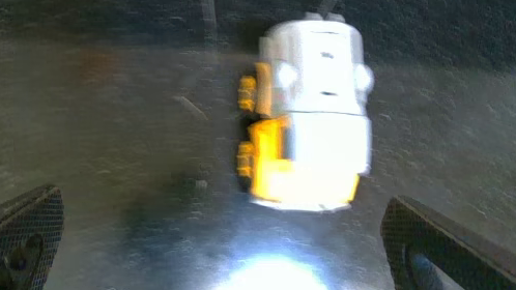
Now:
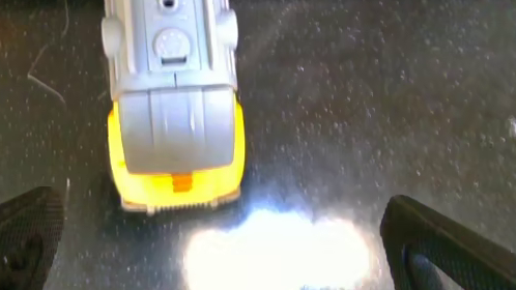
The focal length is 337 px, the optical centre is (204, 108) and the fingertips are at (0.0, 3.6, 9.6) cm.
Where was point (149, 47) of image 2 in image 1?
[313, 83]
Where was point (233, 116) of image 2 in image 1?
[367, 136]
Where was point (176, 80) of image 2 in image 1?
[330, 107]
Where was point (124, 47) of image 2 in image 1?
[296, 81]
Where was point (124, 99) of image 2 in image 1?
[295, 116]
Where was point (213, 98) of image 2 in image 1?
[355, 122]
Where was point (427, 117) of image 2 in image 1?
[488, 167]
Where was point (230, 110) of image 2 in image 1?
[366, 131]
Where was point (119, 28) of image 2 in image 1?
[293, 68]
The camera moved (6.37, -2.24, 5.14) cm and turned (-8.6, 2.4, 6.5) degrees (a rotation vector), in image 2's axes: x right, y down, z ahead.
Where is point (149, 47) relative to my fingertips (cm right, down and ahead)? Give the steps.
Match in image 1: (313, 83)
Lens distortion: small
Corrected for the turn = (313, 83) rotated by (8.6, -2.4, -6.5) degrees = (294, 20)
Shift in x = 294 − 149 = 145 px
Pixels from centre = 294 − 204 = 90 px
Depth = (focal length × move right − pixels from centre × move ahead) ÷ shift = (337 × 6.37 − 90 × 5.14) ÷ 145 = (2146.69 − 462.6) ÷ 145 = 1684.09 ÷ 145 = 11.6 cm
Right of the camera = (x − centre x) × depth ÷ focal length = (149 − 204) × 11.6 ÷ 337 = -1.9 cm
Down from the camera = (y − centre y) × depth ÷ focal length = (47 − 108) × 11.6 ÷ 337 = -2.1 cm
Offset = (right, down, depth) − fingertips = (-1.9, -2.1, 11.6) − (0.0, 3.6, 9.6) = (-1.9, -5.7, 2.0) cm
Would closing now pinch that exact spot? no
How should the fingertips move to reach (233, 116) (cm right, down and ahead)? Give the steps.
Match in image 1: (367, 136)
Lens distortion: small
Corrected for the turn = (367, 136) rotated by (8.6, -2.4, -6.5) degrees = (350, 68)
Shift in x = 350 − 233 = 117 px
Pixels from centre = 350 − 204 = 146 px
Depth = (focal length × move right − pixels from centre × move ahead) ÷ shift = (337 × 6.37 − 146 × 5.14) ÷ 117 = (2146.69 − 750.44) ÷ 117 = 1396.25 ÷ 117 = 11.9 cm
Right of the camera = (x − centre x) × depth ÷ focal length = (233 − 204) × 11.9 ÷ 337 = 1.0 cm
Down from the camera = (y − centre y) × depth ÷ focal length = (116 − 108) × 11.9 ÷ 337 = 0.3 cm
Offset = (right, down, depth) − fingertips = (1.0, 0.3, 11.9) − (0.0, 3.6, 9.6) = (1.0, -3.3, 2.3) cm
Would closing now pinch that exact spot? no
